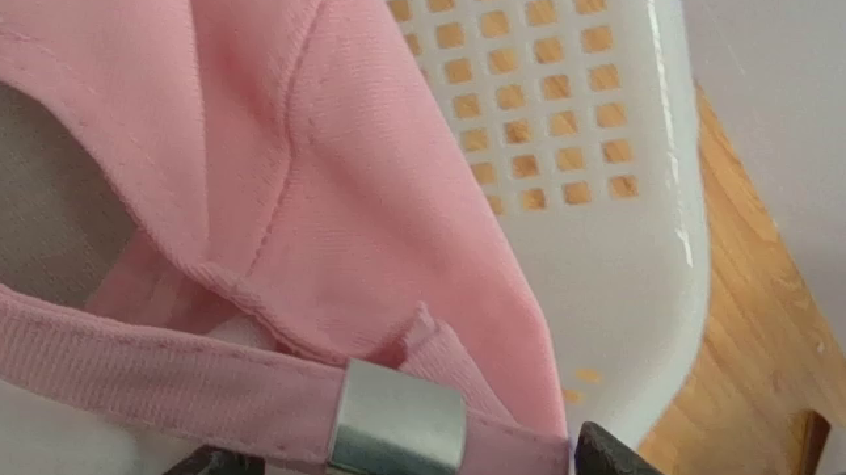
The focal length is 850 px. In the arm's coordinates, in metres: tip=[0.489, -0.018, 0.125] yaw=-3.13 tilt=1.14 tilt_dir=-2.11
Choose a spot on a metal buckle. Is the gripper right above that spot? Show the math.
Metal buckle: pixel (398, 431)
Going straight down, the gripper lands at: (415, 443)
Gap right in the picture ≈ -0.018 m
Gap up in the picture ≈ 0.004 m
Picture right, in the arm's axes = (cos(yaw), sin(yaw)) = (cos(-3.13), sin(-3.13)) = (-1.000, -0.012)
Picture up, in the arm's axes = (-sin(yaw), cos(yaw)) = (0.012, -1.000)
Move = gap right · picture right + gap up · picture up = -0.018 · (-1.000, -0.012) + 0.004 · (0.012, -1.000) = (0.018, -0.004) m
Goal = tip + move = (0.489, -0.018) + (0.018, -0.004) = (0.507, -0.022) m
Distance to move = √(0.018² + (-0.004)²) = 0.018 m
Lined up (within 0.02 m)? 0.018 < 0.02, so yes
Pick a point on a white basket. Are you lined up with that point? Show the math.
White basket: pixel (555, 71)
Going straight down, the gripper lands at: (415, 443)
Gap right in the picture ≈ 0.092 m
Gap up in the picture ≈ 0.095 m
Picture right, in the arm's axes = (cos(yaw), sin(yaw)) = (cos(-3.13), sin(-3.13)) = (-1.000, -0.012)
Picture up, in the arm's axes = (-sin(yaw), cos(yaw)) = (0.012, -1.000)
Move = gap right · picture right + gap up · picture up = 0.092 · (-1.000, -0.012) + 0.095 · (0.012, -1.000) = (-0.091, -0.096) m
Goal = tip + move = (0.489, -0.018) + (-0.091, -0.096) = (0.398, -0.114) m
Distance to move = √((-0.091)² + (-0.096)²) = 0.132 m
Lined up (within 0.02 m)? 0.132 ≥ 0.02, so no
